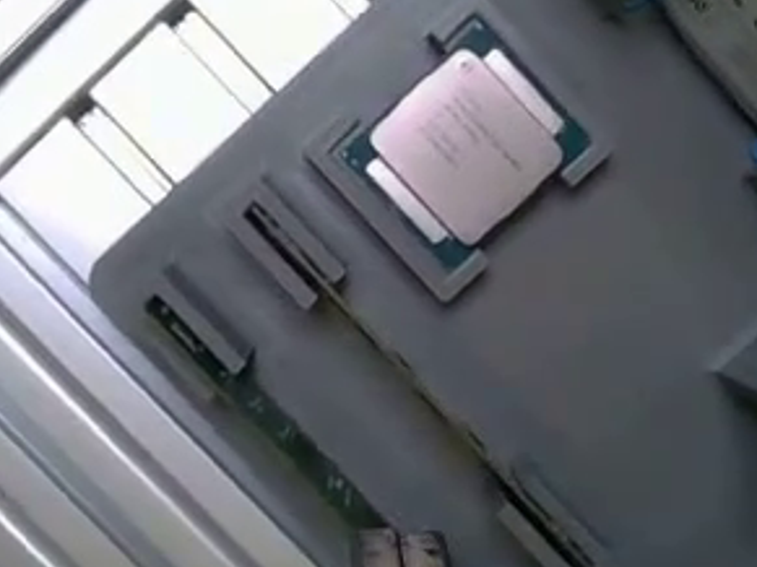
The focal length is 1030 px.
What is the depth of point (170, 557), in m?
0.31
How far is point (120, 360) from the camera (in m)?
0.31
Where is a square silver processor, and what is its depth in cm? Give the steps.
Position in the image: (469, 146)
Endpoints: (401, 207), (519, 97)
Size in the image = √((519 − 401)² + (207 − 97)²) = 161 px
Actual size ≈ 4.3 cm
Distance from the camera = focal length × actual size ÷ size in the image = 1030 × 4.3 ÷ 161 = 27.5 cm
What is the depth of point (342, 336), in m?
0.30
